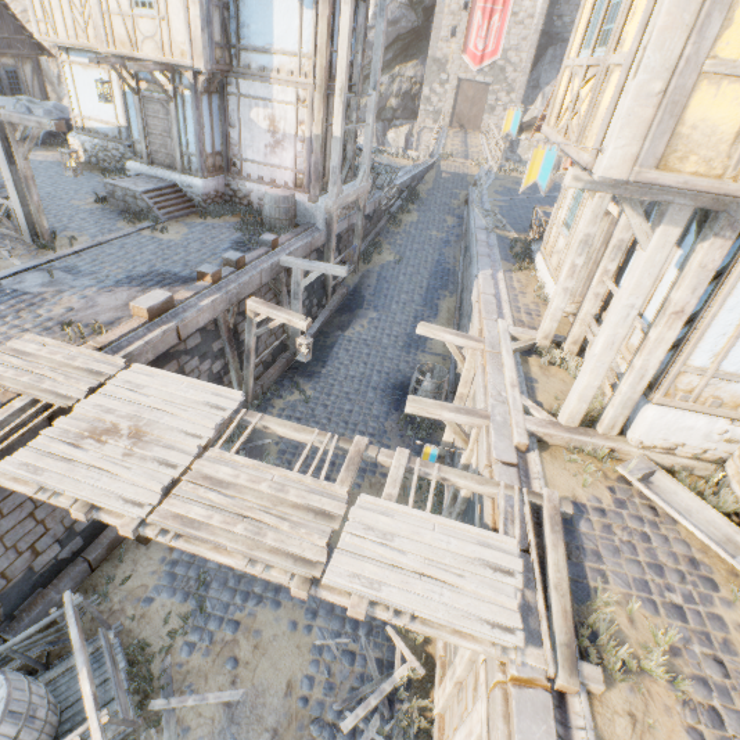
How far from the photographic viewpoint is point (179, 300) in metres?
9.26

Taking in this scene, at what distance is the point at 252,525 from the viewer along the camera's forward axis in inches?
199

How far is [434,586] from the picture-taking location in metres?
4.76

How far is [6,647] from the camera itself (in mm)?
5330

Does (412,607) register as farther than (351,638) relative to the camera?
No

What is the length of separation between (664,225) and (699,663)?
4.85 m

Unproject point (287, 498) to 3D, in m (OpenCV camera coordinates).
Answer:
(-1.02, 1.57, 5.43)

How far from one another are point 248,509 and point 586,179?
555 cm

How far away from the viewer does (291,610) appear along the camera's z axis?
25.5ft

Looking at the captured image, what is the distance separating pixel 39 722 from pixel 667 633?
7109 millimetres

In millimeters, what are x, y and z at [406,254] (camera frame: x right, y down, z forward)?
(1586, -5052, 19376)

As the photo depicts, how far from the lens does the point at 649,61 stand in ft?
13.7

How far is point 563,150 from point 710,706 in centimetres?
652

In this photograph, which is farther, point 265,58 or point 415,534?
point 265,58

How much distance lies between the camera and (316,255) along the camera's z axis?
47.8 ft

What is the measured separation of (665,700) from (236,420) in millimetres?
5811

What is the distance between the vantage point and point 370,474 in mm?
10543

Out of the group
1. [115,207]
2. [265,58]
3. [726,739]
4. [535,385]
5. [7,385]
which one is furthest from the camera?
[115,207]

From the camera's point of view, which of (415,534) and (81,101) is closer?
(415,534)

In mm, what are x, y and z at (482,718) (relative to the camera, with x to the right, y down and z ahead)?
(1121, 3472, 4470)

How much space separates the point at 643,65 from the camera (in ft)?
13.8

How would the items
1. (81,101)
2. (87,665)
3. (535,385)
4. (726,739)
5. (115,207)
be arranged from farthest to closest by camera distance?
(81,101) > (115,207) > (535,385) > (87,665) > (726,739)

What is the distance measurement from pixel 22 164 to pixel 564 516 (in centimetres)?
1287
